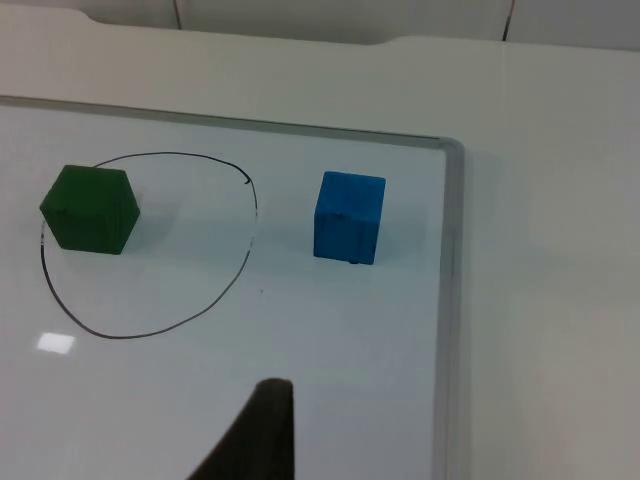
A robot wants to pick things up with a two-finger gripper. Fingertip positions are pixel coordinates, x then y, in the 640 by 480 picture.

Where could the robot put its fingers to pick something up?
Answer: [[305, 216], [393, 228]]

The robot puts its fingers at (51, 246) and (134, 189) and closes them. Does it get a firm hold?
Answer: Yes

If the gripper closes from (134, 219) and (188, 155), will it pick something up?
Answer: No

